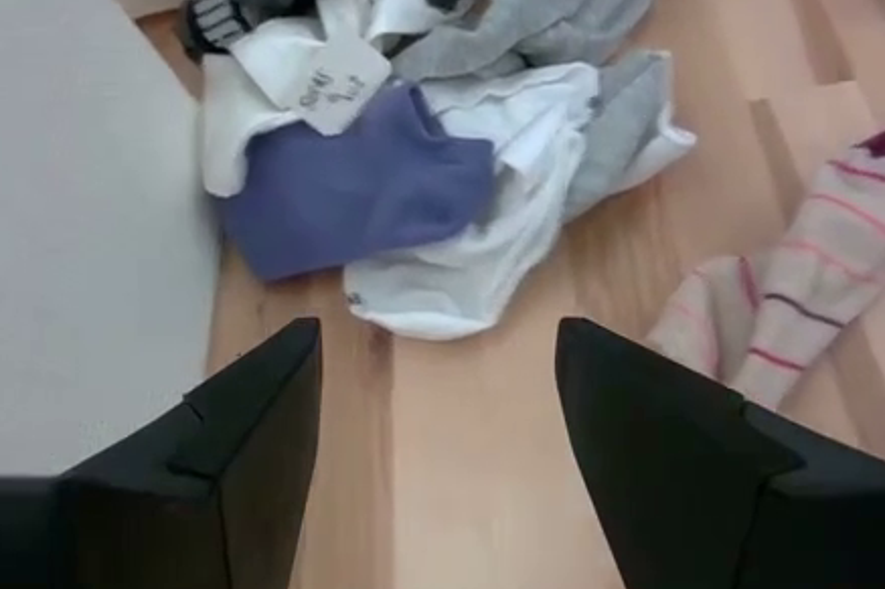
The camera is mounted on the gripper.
After a vertical flip (top swapped with bottom), which half of the image would the pink-striped sock at pixel (796, 284) be in, right or left?
[A] left [B] right
Answer:
B
After rotating the image 180 degrees, would the pink-striped sock at pixel (796, 284) be shown lower than the white garment tag at pixel (327, 79)?
[A] no [B] yes
Answer:
A
If the photo were rotated 90 degrees counterclockwise, would the pink-striped sock at pixel (796, 284) appear above or below the white garment tag at pixel (327, 79)?
[A] below [B] above
Answer:
B
